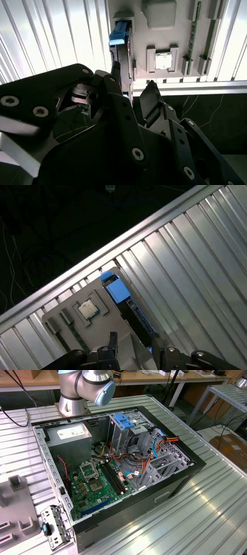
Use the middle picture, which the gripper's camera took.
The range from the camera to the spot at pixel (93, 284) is 34 cm.
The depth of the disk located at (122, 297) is 19 cm.
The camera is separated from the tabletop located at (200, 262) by 36 cm.
